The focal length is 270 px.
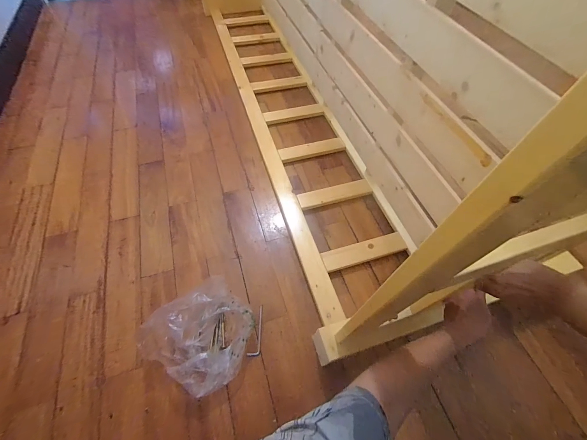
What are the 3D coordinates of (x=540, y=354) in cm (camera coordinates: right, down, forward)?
(60.8, 33.2, 65.5)

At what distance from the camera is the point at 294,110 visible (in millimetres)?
1101

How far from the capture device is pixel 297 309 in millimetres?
695

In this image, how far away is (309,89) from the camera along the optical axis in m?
1.161

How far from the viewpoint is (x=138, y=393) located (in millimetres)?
584

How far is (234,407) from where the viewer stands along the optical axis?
0.585m

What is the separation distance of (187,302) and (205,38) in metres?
1.407

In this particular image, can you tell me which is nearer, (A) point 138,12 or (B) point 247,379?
(B) point 247,379

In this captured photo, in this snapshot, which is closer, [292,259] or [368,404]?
[368,404]

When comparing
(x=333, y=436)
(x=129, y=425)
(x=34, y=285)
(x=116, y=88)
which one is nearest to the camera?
(x=333, y=436)

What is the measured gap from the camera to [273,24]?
56.31 inches

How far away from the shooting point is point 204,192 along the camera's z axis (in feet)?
2.893

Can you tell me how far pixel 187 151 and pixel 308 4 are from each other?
708 mm

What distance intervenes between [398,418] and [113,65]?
1681 millimetres

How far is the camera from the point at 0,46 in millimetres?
1159

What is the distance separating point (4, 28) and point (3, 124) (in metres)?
0.623

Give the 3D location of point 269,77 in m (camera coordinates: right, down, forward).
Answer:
(-0.111, -0.649, 1.213)

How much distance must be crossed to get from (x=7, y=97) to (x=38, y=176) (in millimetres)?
494

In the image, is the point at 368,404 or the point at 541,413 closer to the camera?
the point at 368,404

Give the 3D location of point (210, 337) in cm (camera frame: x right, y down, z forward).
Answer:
(-19.8, 28.0, 62.9)

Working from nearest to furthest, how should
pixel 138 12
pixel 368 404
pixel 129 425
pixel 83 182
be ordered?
pixel 368 404 < pixel 129 425 < pixel 83 182 < pixel 138 12

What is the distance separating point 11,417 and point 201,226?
22.05 inches

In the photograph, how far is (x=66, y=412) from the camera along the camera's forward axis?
22.13 inches
